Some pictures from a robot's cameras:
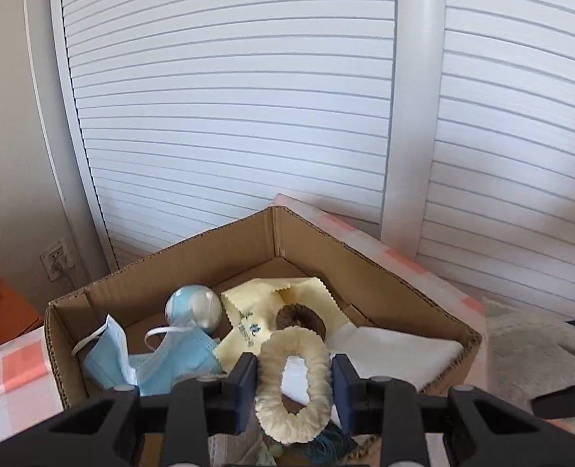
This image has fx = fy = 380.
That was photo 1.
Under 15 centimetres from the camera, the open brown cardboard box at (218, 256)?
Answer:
No
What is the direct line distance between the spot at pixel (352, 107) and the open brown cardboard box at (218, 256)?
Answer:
25 centimetres
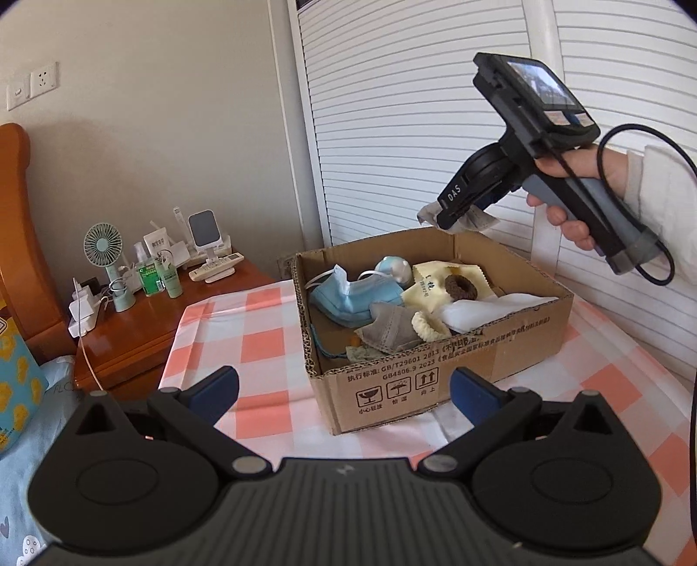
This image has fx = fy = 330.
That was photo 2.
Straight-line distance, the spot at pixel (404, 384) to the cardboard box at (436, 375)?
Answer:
3 centimetres
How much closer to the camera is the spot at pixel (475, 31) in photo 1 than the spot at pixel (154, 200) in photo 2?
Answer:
48 centimetres
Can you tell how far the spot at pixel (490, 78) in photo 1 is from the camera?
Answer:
32 centimetres
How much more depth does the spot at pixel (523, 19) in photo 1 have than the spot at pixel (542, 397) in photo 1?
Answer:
16 centimetres
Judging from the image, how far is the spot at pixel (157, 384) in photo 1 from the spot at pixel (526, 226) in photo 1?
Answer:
40 centimetres
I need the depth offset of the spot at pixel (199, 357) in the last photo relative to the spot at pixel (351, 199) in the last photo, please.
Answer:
-54 centimetres
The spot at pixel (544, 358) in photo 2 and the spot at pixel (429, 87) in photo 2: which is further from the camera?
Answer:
The spot at pixel (429, 87) in photo 2
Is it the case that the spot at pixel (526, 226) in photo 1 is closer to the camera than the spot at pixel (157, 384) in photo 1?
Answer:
No
